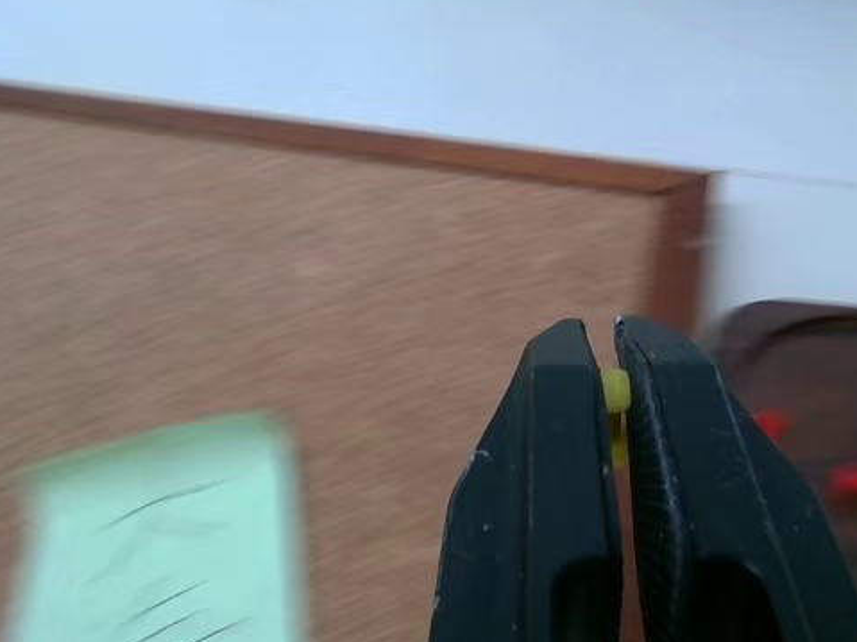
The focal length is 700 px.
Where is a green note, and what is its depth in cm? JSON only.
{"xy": [158, 599], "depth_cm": 13.0}
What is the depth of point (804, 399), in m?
0.166
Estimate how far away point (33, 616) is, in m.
0.128
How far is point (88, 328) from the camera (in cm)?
18.5
